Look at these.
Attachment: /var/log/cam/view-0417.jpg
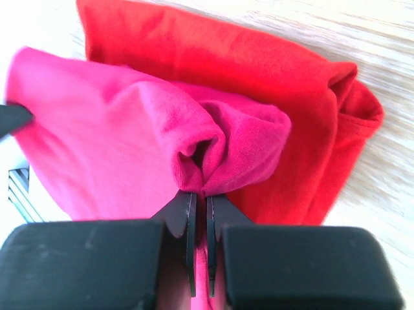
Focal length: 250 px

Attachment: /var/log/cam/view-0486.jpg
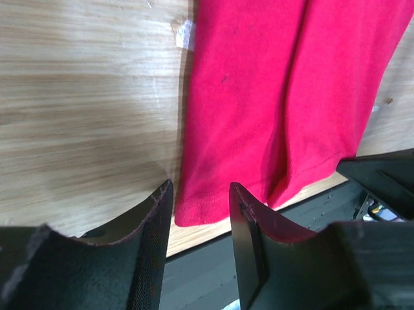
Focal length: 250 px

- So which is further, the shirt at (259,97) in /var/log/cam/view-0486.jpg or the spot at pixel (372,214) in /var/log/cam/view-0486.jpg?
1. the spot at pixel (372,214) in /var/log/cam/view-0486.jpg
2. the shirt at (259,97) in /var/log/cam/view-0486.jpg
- 1. the spot at pixel (372,214) in /var/log/cam/view-0486.jpg
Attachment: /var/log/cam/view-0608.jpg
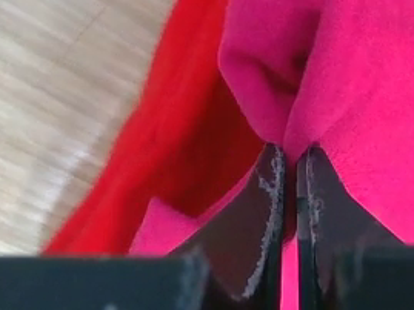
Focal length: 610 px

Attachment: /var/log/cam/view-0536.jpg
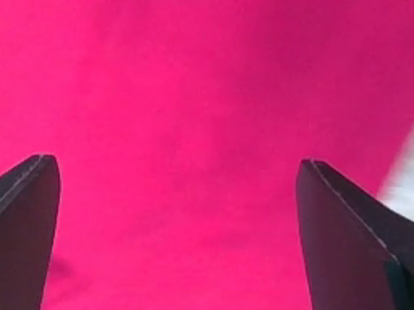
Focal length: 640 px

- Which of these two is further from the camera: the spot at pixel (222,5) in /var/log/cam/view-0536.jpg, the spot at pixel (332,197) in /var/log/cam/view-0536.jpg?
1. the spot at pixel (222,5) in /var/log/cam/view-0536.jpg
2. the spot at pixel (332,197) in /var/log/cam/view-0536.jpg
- 1. the spot at pixel (222,5) in /var/log/cam/view-0536.jpg
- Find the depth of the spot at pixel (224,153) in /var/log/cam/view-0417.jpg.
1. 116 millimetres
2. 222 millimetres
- 1. 116 millimetres
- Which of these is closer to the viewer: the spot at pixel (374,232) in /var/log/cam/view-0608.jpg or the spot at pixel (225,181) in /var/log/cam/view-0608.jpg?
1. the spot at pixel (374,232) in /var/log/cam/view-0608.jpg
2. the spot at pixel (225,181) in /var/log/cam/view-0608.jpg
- 1. the spot at pixel (374,232) in /var/log/cam/view-0608.jpg
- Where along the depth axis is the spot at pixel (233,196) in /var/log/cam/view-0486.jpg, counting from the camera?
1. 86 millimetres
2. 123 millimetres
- 2. 123 millimetres
